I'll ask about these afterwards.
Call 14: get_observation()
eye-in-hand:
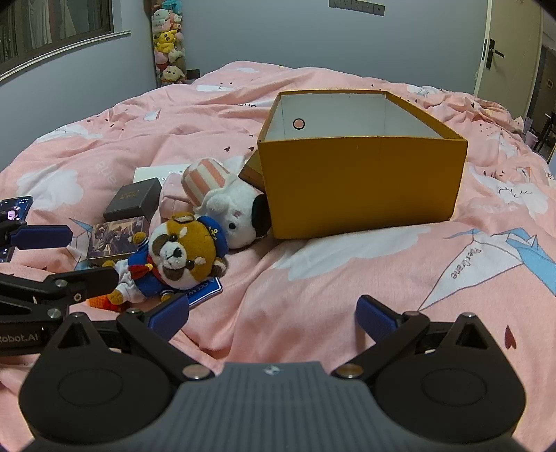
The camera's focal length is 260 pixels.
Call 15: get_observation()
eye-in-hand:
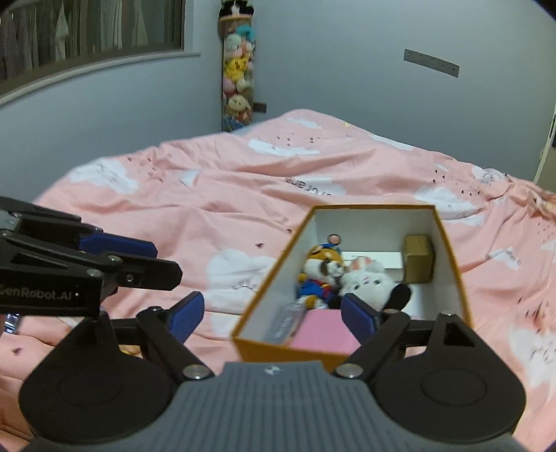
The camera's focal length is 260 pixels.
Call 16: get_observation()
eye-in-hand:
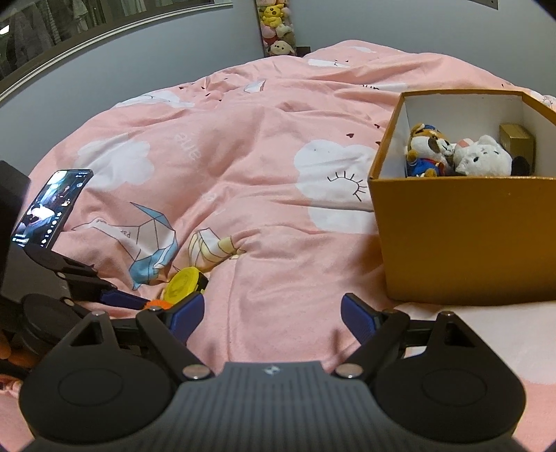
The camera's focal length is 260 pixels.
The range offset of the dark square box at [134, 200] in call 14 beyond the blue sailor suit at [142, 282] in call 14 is 0.10 m.
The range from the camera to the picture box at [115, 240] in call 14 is 0.30 m.
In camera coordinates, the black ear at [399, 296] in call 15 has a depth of 0.30 m.
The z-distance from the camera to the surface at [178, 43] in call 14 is 1.62 m.
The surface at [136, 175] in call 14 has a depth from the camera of 0.40 m.
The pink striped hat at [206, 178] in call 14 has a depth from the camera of 0.28 m.
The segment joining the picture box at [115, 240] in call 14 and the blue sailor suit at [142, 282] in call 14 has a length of 0.12 m.
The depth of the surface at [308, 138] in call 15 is 0.93 m.
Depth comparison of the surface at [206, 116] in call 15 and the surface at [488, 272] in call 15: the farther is the surface at [206, 116] in call 15.
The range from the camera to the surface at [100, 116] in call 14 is 0.60 m.
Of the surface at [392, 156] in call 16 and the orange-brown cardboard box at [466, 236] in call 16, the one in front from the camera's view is the orange-brown cardboard box at [466, 236] in call 16.
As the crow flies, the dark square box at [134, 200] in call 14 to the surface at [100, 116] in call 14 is 0.52 m.
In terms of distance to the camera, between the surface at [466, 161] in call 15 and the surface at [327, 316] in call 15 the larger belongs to the surface at [466, 161] in call 15.
